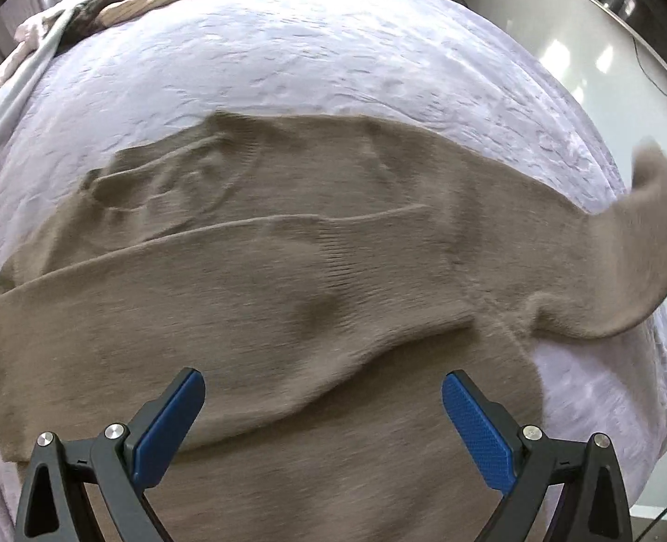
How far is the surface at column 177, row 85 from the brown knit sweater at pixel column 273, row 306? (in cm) about 24.2 cm
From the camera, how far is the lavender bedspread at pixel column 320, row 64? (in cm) about 22.9 cm
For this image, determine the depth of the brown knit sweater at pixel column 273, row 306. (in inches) about 6.0 in
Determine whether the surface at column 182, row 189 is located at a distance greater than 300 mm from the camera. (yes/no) no
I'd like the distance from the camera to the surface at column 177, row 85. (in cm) about 20.7 cm
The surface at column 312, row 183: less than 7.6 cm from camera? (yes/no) no
